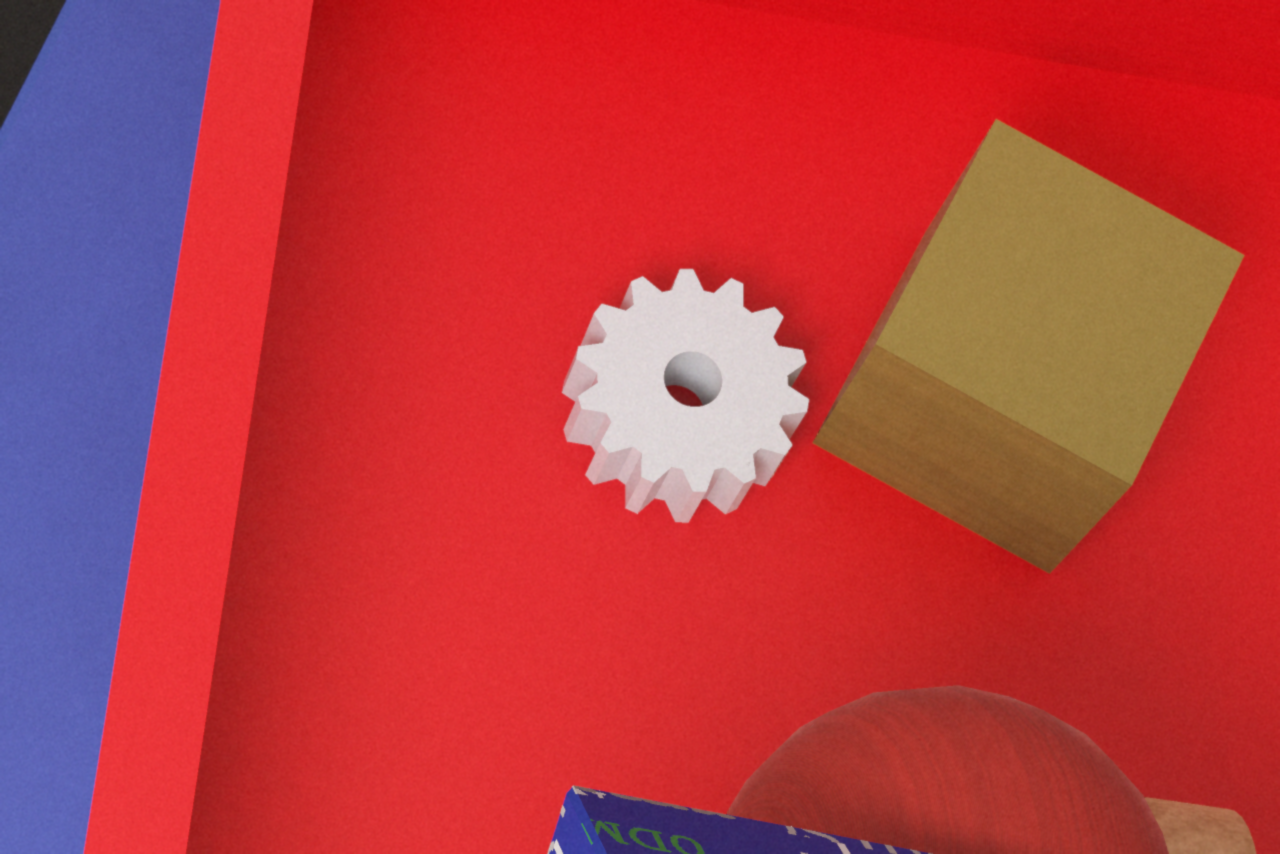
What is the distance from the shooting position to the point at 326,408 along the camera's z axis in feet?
1.788

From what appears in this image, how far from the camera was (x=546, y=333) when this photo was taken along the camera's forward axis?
21.89 inches

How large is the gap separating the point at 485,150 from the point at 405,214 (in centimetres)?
1.8

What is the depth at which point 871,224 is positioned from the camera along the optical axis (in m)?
0.573

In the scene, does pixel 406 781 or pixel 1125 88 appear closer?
pixel 406 781

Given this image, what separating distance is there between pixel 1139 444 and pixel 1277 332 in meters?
0.071

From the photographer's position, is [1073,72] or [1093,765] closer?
[1093,765]

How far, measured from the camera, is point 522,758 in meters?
0.531

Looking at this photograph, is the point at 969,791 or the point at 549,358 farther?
the point at 549,358

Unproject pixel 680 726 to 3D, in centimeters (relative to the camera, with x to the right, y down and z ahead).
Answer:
(0.6, 4.7, 53.7)

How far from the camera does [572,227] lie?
0.563 meters

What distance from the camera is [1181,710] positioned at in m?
0.552

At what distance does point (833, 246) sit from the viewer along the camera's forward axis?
1.871 ft

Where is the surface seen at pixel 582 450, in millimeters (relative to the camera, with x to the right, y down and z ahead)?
(-9, 4, 550)

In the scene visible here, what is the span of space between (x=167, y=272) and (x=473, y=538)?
0.066 m

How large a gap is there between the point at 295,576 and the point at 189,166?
73 millimetres

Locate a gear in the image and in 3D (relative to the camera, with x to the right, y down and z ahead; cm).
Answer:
[698,361], at (0.9, -1.0, 54.6)

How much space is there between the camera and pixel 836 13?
1.907 feet
